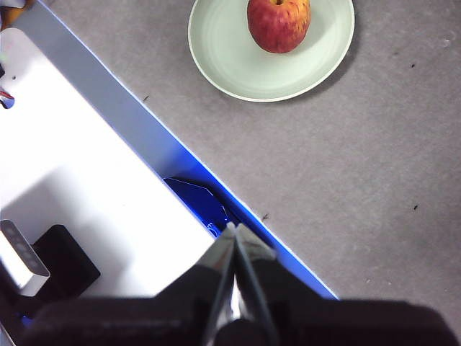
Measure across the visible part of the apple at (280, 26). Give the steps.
Actual size: about 6.9 cm
Edges: (248, 26), (309, 26)
Size in the image = 309 - 248 = 61 px
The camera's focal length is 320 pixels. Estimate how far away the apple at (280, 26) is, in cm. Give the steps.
Depth = focal length * actual size / size in the image = 320 * 6.9 / 61 = 36.2 cm
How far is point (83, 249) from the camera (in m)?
0.401
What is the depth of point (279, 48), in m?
0.376
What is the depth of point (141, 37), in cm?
44.6
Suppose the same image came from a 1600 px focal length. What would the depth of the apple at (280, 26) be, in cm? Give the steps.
Depth = focal length * actual size / size in the image = 1600 * 6.9 / 61 = 181.0 cm
